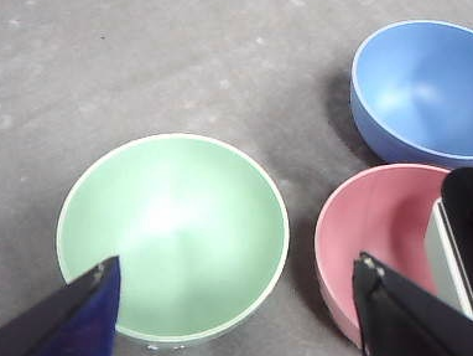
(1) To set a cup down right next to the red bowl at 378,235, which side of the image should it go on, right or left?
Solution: Right
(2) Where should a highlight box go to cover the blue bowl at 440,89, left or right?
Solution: Right
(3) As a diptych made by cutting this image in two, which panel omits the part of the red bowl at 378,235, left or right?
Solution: Left
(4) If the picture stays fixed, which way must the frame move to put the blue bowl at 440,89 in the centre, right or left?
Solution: Right
